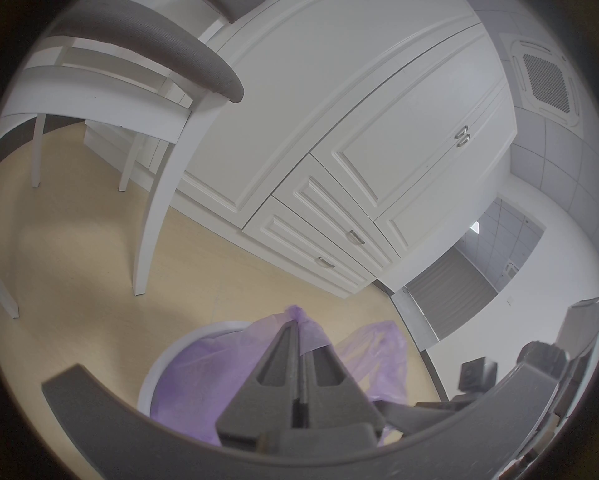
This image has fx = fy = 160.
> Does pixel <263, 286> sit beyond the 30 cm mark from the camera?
Yes
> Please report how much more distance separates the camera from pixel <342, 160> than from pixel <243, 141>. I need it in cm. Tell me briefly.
Close to 7.6 cm.
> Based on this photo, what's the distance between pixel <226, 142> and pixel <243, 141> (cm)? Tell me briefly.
Roughly 5.2 cm in a straight line.
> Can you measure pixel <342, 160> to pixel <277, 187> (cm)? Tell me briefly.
Estimated: 23.1 cm.
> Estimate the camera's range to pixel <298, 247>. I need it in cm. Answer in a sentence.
It's about 68.5 cm away.
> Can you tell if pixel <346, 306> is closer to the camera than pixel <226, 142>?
No
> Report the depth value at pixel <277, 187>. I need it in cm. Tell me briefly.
51.5 cm from the camera.
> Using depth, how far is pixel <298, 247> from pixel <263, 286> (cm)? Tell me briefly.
Somewhere around 21.5 cm.
